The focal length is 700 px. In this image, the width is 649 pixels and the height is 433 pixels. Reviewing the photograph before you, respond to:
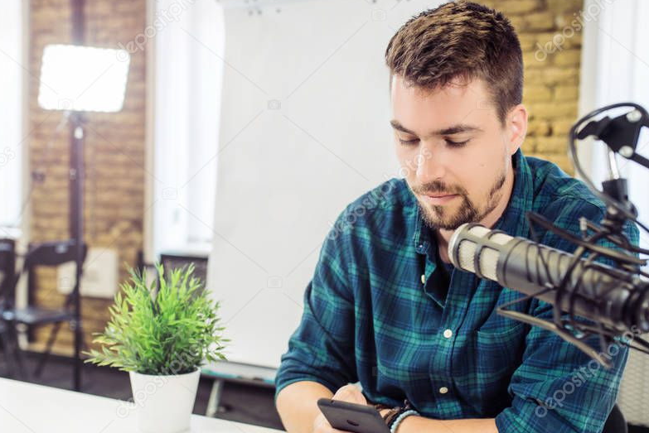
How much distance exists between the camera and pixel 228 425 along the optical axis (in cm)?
128

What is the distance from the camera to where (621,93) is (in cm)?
307

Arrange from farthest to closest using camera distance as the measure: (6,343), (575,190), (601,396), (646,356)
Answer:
(6,343) > (646,356) > (575,190) > (601,396)

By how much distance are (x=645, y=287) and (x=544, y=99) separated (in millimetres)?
2790

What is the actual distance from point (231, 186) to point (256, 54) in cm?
47

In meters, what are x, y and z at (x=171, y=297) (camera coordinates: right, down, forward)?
(-0.26, 0.14, 1.19)

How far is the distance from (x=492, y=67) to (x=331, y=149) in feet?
4.07

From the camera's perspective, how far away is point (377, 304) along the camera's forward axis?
4.35ft

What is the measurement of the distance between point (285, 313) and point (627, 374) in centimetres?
167

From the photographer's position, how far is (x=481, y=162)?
112 centimetres

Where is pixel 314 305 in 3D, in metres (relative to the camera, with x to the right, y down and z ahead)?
(-0.02, 0.18, 1.40)

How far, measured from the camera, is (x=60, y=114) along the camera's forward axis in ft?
14.2

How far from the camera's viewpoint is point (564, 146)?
3135 mm

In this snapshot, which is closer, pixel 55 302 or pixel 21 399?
pixel 21 399

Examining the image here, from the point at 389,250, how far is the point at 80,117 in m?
2.24

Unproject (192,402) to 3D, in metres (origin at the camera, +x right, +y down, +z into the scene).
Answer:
(-0.24, 0.33, 1.25)

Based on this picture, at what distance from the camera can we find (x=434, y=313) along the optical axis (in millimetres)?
1261

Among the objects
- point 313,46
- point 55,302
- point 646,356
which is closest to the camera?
point 313,46

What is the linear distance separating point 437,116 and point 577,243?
516 millimetres

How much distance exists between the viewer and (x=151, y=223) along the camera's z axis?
4043 millimetres

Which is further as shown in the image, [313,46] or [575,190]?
[313,46]

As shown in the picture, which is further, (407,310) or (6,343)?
(6,343)

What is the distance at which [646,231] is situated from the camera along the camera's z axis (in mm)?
671
